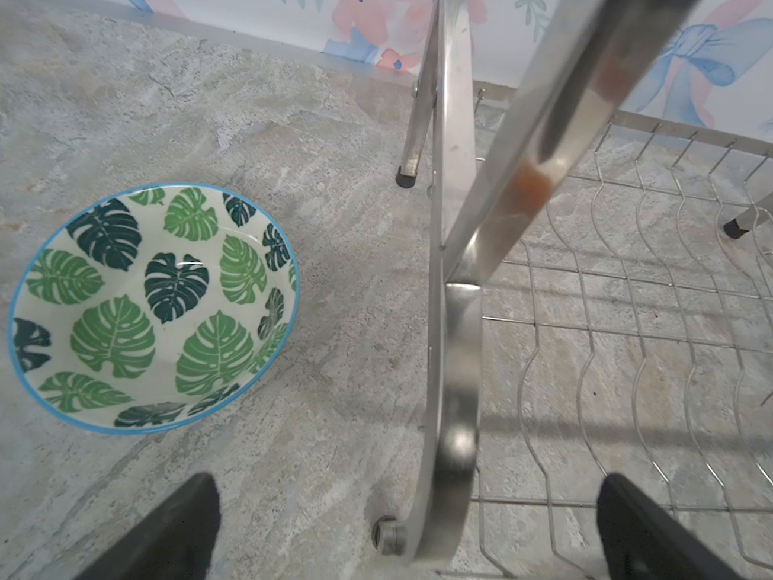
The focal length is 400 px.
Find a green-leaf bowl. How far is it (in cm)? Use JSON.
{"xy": [154, 307], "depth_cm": 23.1}
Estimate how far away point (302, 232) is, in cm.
28.3
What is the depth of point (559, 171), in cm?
7.6
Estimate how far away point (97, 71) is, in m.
0.310
